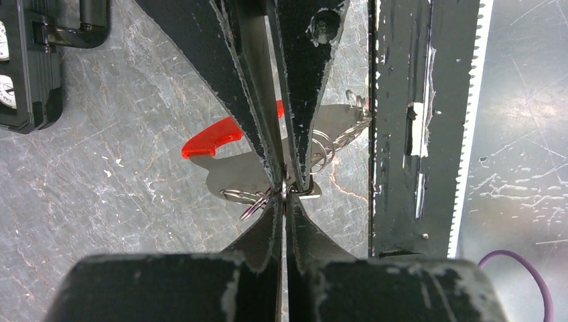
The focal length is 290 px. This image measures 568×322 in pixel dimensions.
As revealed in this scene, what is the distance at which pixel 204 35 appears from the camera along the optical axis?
0.08 meters

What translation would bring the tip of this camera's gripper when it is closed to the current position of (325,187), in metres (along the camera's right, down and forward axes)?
(0.053, 0.016, 0.250)

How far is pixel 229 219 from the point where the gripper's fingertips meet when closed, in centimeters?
28.7

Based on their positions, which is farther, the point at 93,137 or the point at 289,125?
the point at 93,137

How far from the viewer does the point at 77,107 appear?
35.5 centimetres

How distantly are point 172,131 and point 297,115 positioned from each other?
310 millimetres

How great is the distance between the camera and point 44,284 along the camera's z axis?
457 millimetres

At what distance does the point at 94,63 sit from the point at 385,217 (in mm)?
423

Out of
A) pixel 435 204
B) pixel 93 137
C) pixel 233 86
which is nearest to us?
pixel 233 86

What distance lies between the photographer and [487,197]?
405 mm

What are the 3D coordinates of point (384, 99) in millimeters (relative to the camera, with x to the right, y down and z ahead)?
(118, -76, 355)

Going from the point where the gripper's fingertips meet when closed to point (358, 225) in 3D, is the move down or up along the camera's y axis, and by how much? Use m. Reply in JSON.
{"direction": "down", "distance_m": 0.073}

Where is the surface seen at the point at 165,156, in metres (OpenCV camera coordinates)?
(-0.161, -0.007, 0.379)

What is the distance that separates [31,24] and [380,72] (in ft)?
1.18

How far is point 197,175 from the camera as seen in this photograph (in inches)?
15.39

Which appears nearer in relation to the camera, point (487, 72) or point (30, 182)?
point (487, 72)

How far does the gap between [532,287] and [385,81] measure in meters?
0.43

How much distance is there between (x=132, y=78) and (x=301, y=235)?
0.34 m

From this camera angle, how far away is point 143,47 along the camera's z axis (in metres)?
0.33

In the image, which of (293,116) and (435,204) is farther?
(435,204)

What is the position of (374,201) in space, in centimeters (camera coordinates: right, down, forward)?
(12.0, 5.6, 40.8)

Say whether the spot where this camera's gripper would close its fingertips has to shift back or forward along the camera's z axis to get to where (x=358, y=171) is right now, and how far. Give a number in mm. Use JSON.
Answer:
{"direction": "forward", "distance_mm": 242}

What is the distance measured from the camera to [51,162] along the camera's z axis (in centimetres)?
38.1

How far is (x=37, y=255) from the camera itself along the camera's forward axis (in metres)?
0.44

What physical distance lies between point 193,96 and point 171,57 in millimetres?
50

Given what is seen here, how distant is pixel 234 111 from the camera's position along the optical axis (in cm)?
9.7

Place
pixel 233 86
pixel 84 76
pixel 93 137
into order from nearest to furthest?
pixel 233 86
pixel 84 76
pixel 93 137
